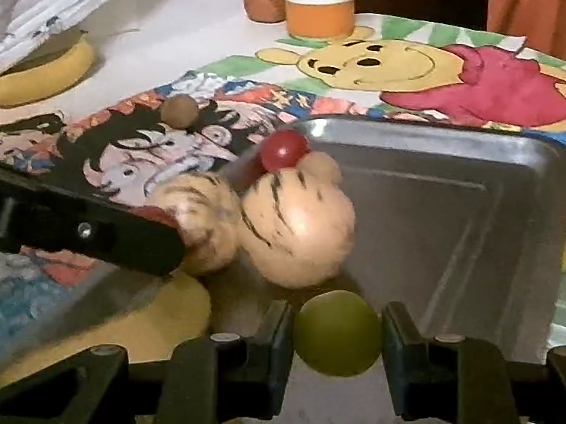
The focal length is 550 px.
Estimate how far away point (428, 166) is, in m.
0.34
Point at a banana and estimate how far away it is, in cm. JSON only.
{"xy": [40, 82], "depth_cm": 47.0}
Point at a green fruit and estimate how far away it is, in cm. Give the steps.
Location: (337, 325)
Endpoints: (337, 290), (337, 376)
Span in the image = 376 − 290 = 86 px
Physical span ≈ 2.3 cm
Distance = focal length × physical span ÷ span in the image = 550 × 2.3 ÷ 86 = 14.7 cm
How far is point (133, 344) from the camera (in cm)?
18.8
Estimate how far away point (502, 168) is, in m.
0.33
